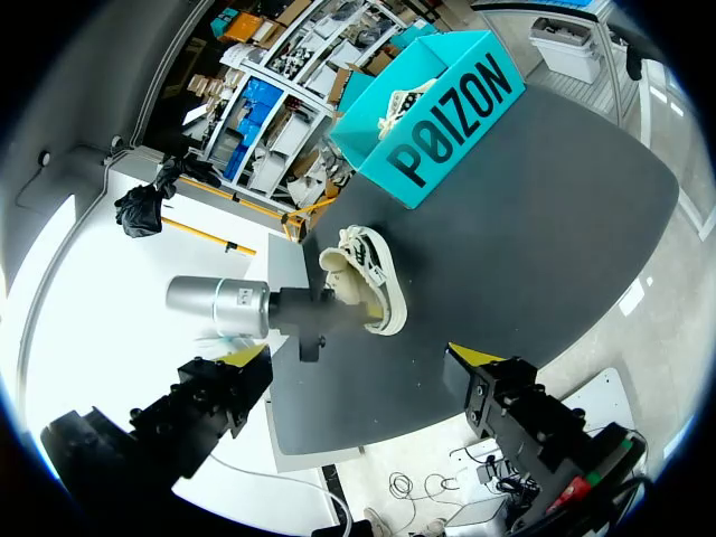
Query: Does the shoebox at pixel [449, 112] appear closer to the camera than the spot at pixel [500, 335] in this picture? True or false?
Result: False
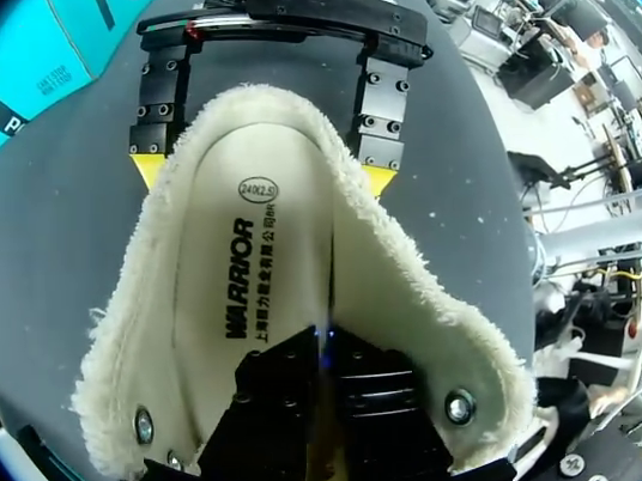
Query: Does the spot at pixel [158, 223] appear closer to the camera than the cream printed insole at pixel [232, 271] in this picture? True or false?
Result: True
